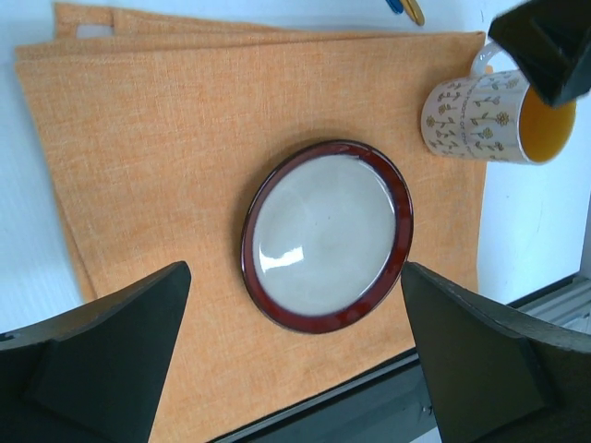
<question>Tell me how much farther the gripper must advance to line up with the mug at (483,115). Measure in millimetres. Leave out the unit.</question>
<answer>211</answer>
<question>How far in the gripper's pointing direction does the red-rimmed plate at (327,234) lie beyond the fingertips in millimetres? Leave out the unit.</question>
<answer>150</answer>
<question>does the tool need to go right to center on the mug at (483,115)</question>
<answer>Yes</answer>
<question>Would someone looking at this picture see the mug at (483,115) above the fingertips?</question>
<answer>Yes</answer>
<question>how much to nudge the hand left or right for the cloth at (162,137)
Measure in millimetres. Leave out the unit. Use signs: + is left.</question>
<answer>+106</answer>
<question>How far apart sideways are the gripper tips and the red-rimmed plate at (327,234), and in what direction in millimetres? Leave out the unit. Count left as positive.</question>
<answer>-32</answer>
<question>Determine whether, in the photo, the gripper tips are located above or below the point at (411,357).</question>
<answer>Above</answer>
